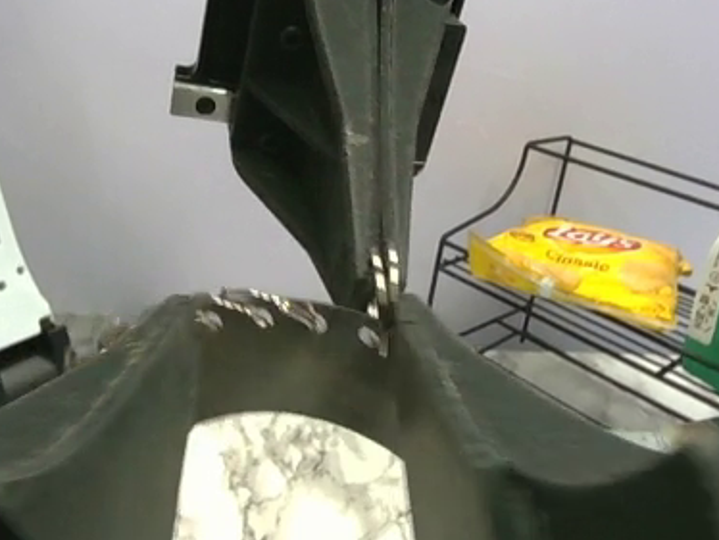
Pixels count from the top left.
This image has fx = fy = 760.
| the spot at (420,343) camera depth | 5 inches |
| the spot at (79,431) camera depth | 3 inches |
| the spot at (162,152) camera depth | 29 inches |
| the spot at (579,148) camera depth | 32 inches |
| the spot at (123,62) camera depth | 27 inches |
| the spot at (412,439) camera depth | 5 inches |
